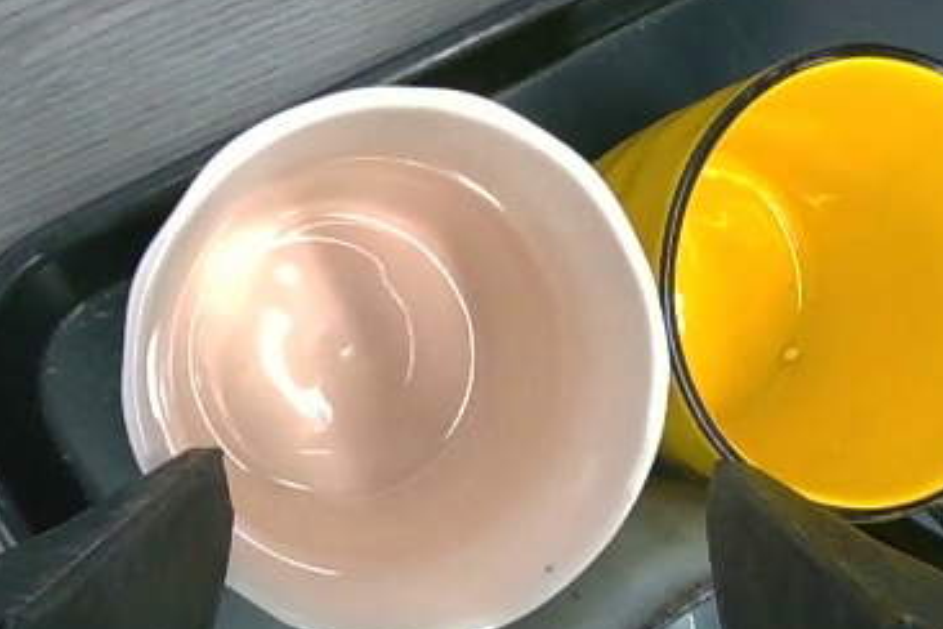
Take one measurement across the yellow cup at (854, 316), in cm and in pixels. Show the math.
Actual size ≈ 8.7 cm
Edge pixels: (797, 61), (900, 516)
Apparent size = √((900 − 797)² + (516 − 61)²) = 467 px
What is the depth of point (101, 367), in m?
0.228
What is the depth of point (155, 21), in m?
0.229
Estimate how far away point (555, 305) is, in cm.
18.4
